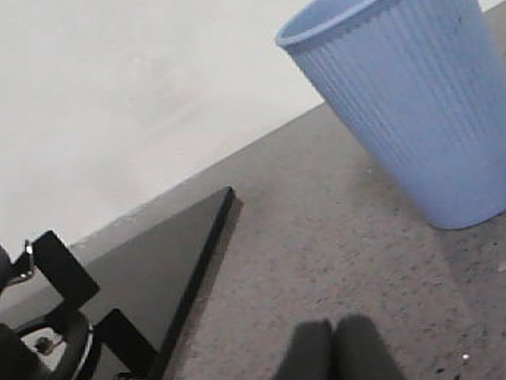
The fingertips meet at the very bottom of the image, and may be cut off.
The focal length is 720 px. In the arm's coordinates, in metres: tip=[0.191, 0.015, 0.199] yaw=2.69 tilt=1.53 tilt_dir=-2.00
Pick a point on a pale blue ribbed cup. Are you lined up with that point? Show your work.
Pale blue ribbed cup: at (417, 82)
Where the gripper would land if lowered vertically: below the picture
Gap right in the picture ≈ 0.026 m
Gap up in the picture ≈ 0.165 m
Picture right, in the arm's axes = (cos(yaw), sin(yaw)) = (cos(2.69), sin(2.69)) = (-0.900, 0.436)
Picture up, in the arm's axes = (-sin(yaw), cos(yaw)) = (-0.436, -0.900)
Move = gap right · picture right + gap up · picture up = 0.026 · (-0.900, 0.436) + 0.165 · (-0.436, -0.900) = (-0.095, -0.137) m
Goal = tip + move = (0.191, 0.015) + (-0.095, -0.137) = (0.096, -0.122) m
Length of the move = √((-0.095)² + (-0.137)²) = 0.167 m
Lined up (within 0.02 m)? 0.167 ≥ 0.02, so no
